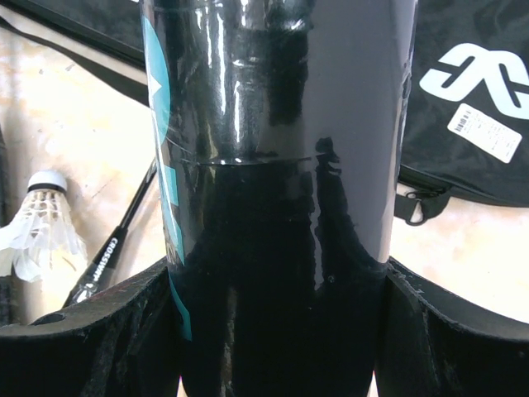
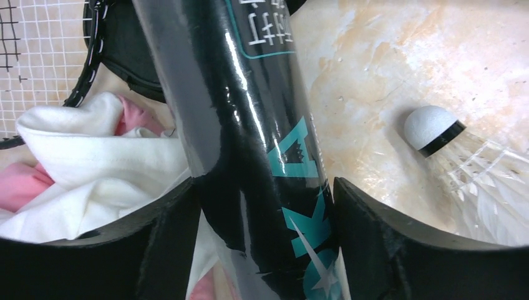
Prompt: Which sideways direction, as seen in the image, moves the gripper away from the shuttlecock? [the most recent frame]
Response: left

